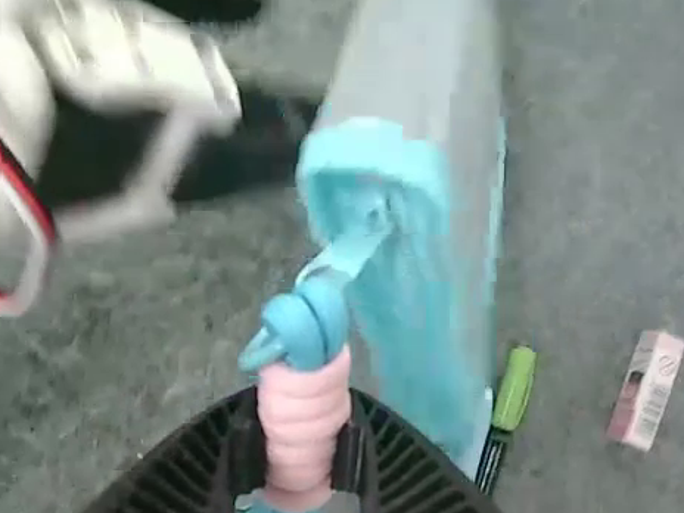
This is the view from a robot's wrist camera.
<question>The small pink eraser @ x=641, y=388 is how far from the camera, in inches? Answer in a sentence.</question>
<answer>Relative to the camera, the small pink eraser @ x=641, y=388 sits at a depth of 13.4 inches.</answer>
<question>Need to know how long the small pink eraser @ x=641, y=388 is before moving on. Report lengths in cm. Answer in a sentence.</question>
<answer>From one end to the other, the small pink eraser @ x=641, y=388 is roughly 6.4 centimeters.</answer>
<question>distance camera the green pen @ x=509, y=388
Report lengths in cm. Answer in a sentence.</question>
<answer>In camera coordinates, the green pen @ x=509, y=388 has a depth of 32.5 centimeters.</answer>
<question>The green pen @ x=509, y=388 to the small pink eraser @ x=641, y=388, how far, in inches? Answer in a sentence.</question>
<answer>The segment joining the green pen @ x=509, y=388 and the small pink eraser @ x=641, y=388 has a length of 2.9 inches.</answer>
